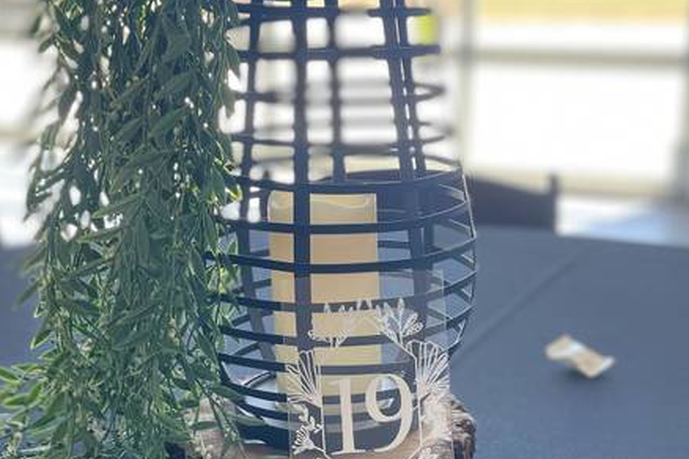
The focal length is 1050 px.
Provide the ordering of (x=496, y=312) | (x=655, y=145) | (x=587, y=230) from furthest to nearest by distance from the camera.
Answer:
1. (x=655, y=145)
2. (x=587, y=230)
3. (x=496, y=312)

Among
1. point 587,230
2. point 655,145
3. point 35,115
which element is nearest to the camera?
point 35,115

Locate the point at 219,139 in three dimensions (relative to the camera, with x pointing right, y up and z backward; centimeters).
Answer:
(-9, 6, -73)

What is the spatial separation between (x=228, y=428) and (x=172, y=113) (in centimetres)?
24

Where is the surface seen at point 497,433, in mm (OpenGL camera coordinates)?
(142, -188, -968)

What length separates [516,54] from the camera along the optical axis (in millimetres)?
5597

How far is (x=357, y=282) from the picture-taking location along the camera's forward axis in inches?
32.2

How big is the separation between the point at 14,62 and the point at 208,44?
699 cm

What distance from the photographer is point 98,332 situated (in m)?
0.75

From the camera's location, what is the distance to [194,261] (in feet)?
2.41

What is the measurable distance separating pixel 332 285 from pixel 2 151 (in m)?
6.14

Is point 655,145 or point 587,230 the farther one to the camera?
point 655,145

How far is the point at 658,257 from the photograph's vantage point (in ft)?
5.02

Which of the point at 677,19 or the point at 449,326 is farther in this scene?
the point at 677,19

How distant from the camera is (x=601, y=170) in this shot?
5575 millimetres

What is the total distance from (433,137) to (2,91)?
6.98m

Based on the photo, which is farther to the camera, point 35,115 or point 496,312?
point 496,312

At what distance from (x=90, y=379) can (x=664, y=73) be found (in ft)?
16.3

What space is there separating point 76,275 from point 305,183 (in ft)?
0.59

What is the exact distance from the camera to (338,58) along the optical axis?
2.62 feet

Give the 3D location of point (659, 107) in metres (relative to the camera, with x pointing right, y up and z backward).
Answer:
(1.68, 0.65, -5.65)

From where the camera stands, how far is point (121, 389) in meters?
0.75

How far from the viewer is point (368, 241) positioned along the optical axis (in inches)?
32.1
